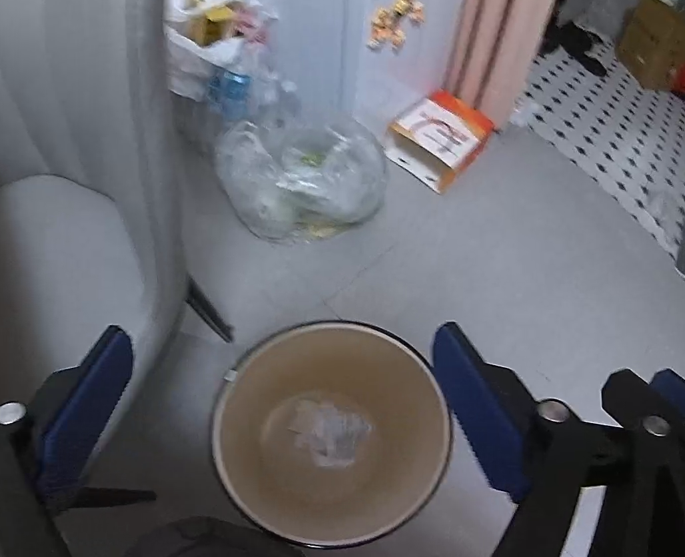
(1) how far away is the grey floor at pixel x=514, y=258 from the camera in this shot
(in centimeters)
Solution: 101.2 cm.
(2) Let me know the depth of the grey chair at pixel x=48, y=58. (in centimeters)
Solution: 32.3 cm.
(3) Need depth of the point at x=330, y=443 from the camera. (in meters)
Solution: 0.588 m.
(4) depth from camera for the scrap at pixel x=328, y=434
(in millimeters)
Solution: 592 mm.
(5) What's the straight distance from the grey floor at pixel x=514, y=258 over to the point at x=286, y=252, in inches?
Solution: 23.2 in.
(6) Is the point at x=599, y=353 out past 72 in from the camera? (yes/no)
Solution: No.
